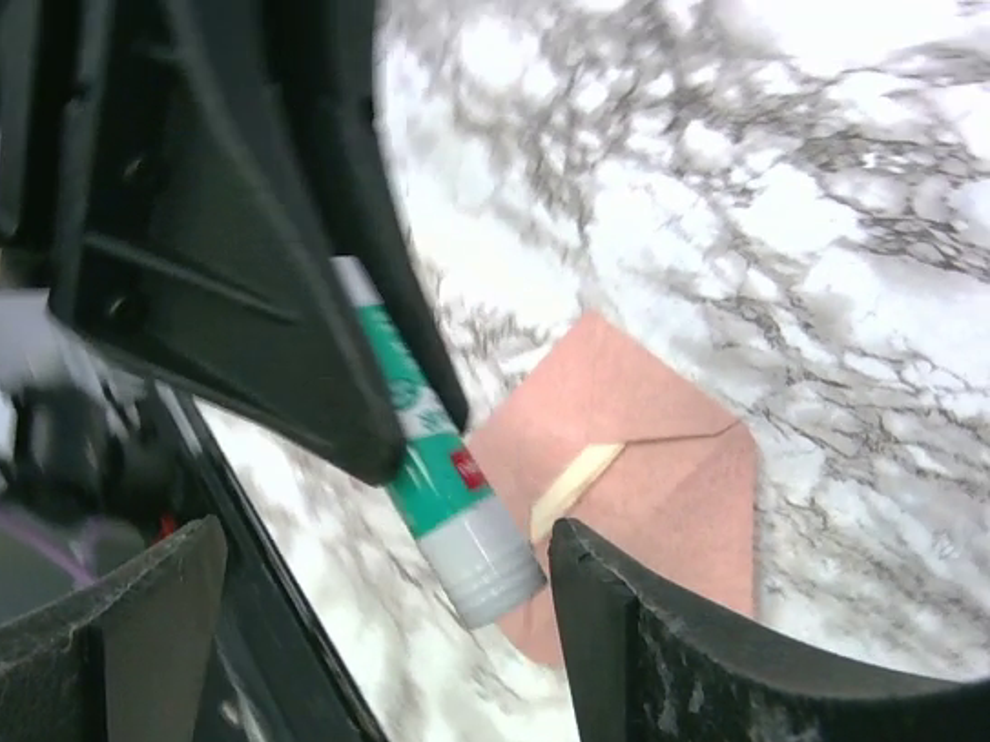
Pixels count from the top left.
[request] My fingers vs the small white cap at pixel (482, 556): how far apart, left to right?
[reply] right by 1.9 centimetres
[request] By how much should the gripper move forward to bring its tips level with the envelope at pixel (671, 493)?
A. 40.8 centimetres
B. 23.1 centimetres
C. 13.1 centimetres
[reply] C
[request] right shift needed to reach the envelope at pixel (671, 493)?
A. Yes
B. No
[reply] A
